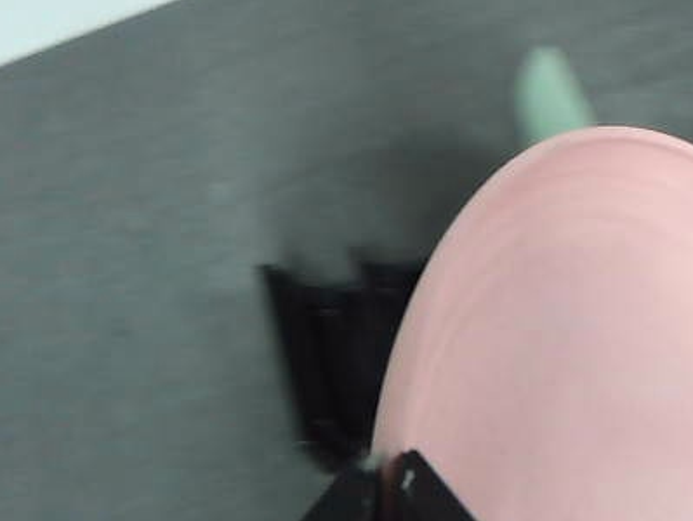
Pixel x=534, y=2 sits 62.8 cm from the camera.
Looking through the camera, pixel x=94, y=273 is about 60.0 cm away.
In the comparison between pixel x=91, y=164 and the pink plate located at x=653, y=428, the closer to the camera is the pink plate located at x=653, y=428.
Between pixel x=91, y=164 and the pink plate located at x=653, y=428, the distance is 54.6 cm.
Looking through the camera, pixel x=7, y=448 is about 55.1 cm away.
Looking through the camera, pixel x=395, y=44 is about 63.8 cm away.
